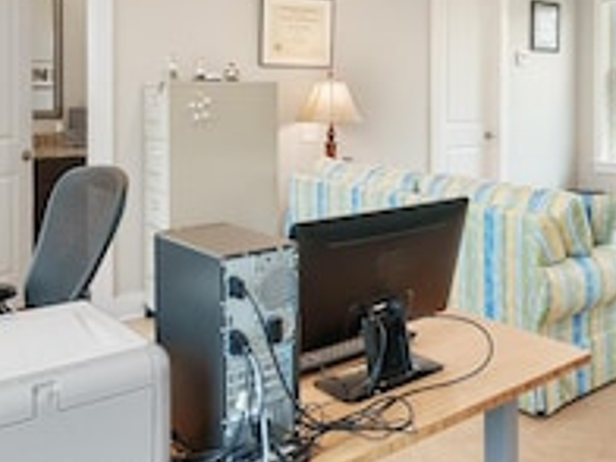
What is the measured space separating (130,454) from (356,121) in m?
3.98

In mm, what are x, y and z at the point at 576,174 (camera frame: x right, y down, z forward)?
(2611, -546, 6689)

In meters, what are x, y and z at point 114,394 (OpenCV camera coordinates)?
(-0.24, 0.21, 1.15)

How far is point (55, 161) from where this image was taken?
5.47m

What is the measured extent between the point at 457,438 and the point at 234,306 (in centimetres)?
188

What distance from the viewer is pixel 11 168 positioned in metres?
4.47

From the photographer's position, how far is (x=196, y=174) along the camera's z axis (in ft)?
14.4

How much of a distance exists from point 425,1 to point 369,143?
1203 mm

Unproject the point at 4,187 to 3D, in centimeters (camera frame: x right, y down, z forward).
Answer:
(-154, -29, 445)

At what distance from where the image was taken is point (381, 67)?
211 inches

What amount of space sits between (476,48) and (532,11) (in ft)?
2.18

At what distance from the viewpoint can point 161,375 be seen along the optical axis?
1200 millimetres

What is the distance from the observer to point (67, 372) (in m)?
1.13

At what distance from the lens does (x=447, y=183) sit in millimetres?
3314

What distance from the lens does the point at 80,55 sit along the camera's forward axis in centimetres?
604

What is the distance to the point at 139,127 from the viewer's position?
15.0 feet
